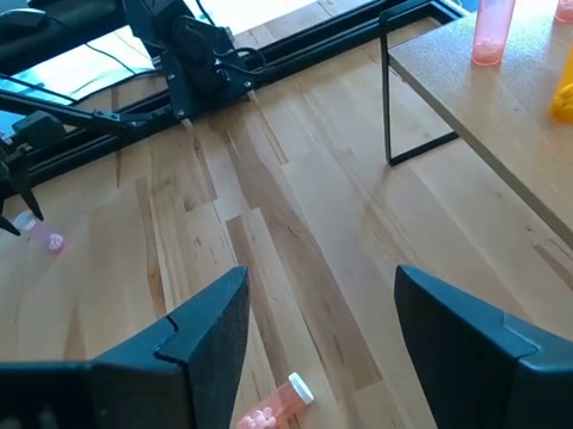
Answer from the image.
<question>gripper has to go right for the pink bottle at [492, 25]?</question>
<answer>yes</answer>
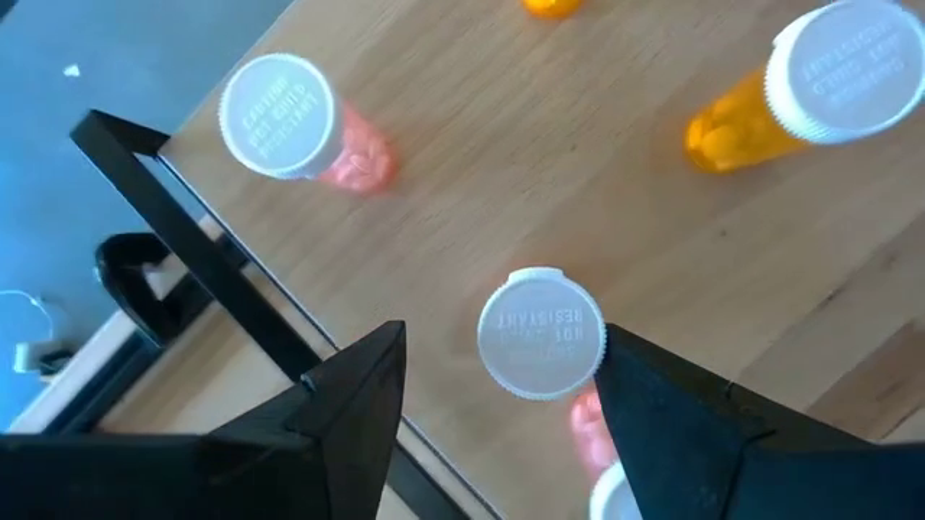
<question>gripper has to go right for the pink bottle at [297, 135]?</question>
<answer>no</answer>
